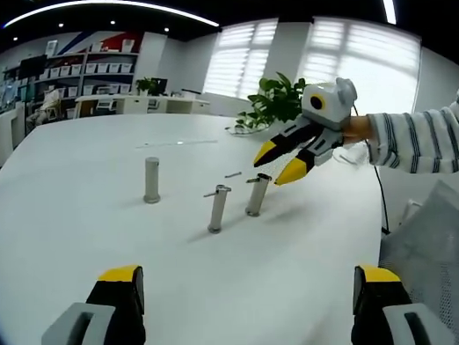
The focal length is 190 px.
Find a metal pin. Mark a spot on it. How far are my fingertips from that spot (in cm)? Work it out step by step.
Where the fingertips would meet: at (250, 274), depth ≈ 11.6 cm
Metal pin: at (261, 181), depth ≈ 26.5 cm
Forward = object depth - fingertip depth = 26.5 - 11.6 = 14.9 cm
Right of the fingertips ≈ 1.9 cm
Down from the fingertips ≈ -6.6 cm
Distance = sqrt(forward^2 + right^2 + down^2) = sqrt(14.9^2 + 1.9^2 + (-6.6)^2) = 16.4 cm
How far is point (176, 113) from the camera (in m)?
3.365
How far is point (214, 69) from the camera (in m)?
3.628
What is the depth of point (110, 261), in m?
0.144
